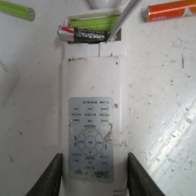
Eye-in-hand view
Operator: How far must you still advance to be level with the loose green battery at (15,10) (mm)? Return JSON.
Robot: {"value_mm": 75}
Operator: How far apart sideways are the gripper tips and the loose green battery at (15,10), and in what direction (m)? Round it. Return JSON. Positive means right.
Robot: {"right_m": -0.08}
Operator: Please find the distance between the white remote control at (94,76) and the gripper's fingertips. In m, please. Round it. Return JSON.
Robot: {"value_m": 0.07}
